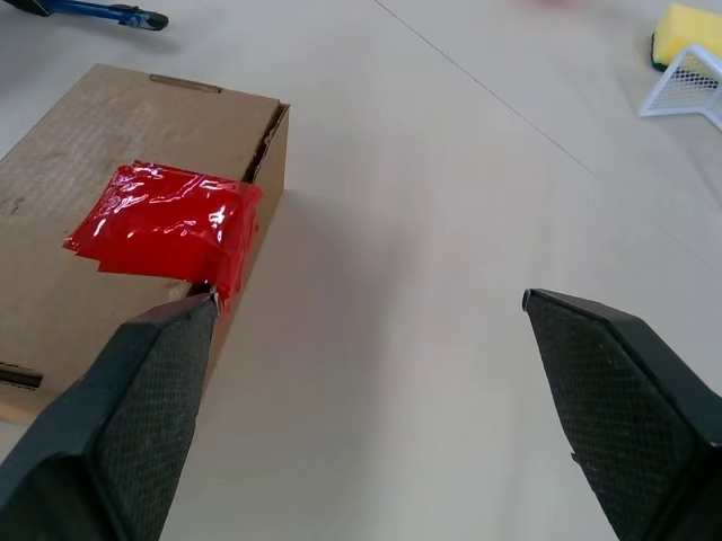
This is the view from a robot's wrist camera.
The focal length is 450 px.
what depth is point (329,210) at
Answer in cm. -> 23.0 cm or so.
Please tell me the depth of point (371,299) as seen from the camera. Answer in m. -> I'd estimate 0.206 m.
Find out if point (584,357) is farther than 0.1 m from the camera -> No
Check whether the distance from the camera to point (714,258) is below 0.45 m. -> Yes
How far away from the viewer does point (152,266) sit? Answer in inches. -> Approximately 5.1 in.
